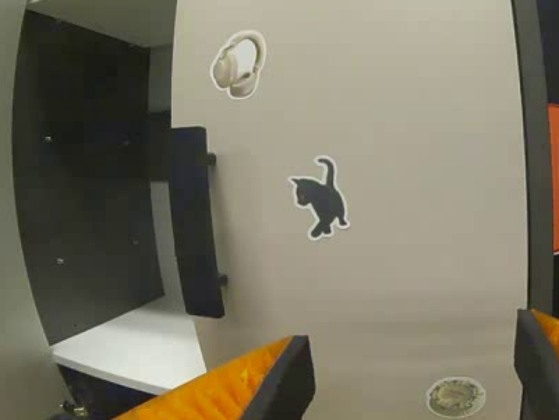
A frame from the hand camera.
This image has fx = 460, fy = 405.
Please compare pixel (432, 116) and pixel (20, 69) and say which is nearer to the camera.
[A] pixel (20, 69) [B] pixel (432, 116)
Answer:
[B] pixel (432, 116)
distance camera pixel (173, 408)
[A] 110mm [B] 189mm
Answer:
[A] 110mm
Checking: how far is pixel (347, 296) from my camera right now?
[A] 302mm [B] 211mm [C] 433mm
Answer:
[A] 302mm
